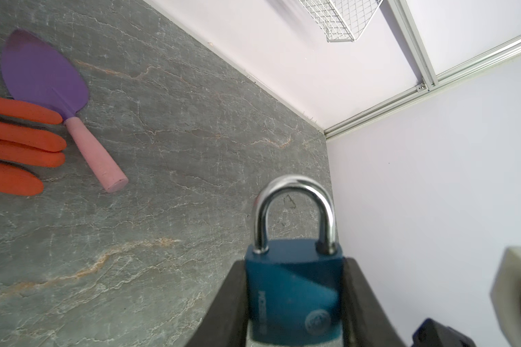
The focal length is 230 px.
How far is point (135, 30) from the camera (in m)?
0.419
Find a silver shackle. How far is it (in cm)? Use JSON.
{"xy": [286, 183], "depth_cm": 8.5}
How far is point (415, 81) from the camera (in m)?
0.740
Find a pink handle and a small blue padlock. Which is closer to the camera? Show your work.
Pink handle: at (113, 180), depth ≈ 28.3 cm
Small blue padlock: at (295, 270), depth ≈ 8.2 cm
Comparison: 8.2 < 28.3
Answer: small blue padlock
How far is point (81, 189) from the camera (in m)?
0.287
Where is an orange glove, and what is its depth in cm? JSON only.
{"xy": [36, 148], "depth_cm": 26.0}
